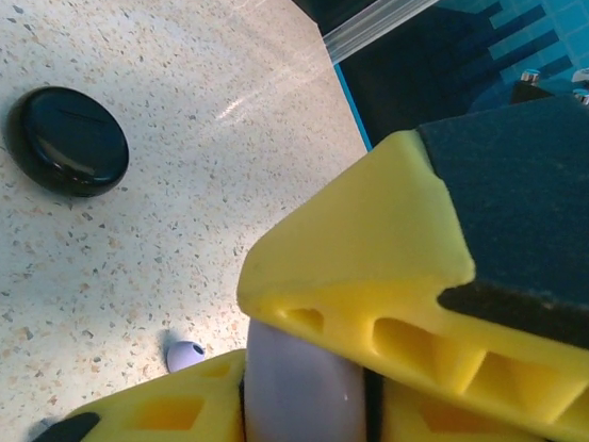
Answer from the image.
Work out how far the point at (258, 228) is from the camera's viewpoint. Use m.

That's 0.297 meters.

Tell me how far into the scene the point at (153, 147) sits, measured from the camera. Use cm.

It's roughly 24.0 centimeters from the lens.

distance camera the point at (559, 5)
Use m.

I'd estimate 0.570 meters.

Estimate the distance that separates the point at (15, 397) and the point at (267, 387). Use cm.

About 11.7 centimeters apart.

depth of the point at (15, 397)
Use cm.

Roughly 13.7 centimeters from the viewpoint.

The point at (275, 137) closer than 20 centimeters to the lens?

No

